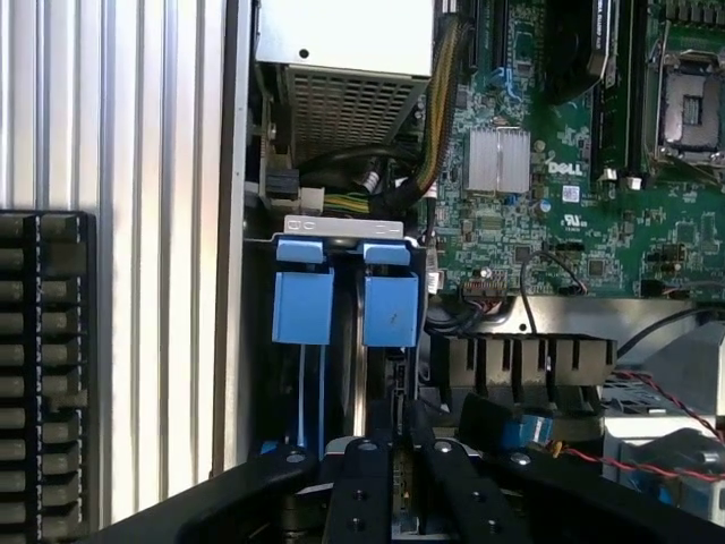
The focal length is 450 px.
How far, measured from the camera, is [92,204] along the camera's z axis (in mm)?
305

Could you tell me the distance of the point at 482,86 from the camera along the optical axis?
314 millimetres

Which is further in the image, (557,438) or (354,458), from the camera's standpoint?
(557,438)

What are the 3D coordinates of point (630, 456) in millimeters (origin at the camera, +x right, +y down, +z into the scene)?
(144, 96, 236)

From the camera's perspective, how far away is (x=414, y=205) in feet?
0.836

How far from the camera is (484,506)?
3.21 inches

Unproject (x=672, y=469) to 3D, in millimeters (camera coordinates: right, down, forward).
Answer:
(142, 88, 202)

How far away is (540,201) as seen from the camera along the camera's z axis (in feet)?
1.049

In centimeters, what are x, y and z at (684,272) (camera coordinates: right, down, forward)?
(24.8, -0.3, 33.8)

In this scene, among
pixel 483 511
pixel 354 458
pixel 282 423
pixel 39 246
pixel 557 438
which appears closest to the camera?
pixel 483 511

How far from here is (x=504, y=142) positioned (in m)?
0.308

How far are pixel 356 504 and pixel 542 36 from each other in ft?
1.134

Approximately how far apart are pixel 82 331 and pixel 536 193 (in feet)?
1.052

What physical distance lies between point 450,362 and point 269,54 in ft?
0.554

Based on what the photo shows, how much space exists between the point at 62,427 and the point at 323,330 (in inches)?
8.38

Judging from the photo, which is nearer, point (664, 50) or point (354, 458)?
point (354, 458)

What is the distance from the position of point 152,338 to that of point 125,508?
123 millimetres

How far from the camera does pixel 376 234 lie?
168 millimetres

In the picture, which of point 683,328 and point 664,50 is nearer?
point 664,50

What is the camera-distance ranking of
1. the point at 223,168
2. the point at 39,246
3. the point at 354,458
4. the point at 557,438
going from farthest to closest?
the point at 39,246 > the point at 557,438 > the point at 223,168 > the point at 354,458

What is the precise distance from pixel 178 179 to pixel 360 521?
0.289 metres

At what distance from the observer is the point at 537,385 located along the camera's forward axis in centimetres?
24.4

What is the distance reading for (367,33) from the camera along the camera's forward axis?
156 millimetres
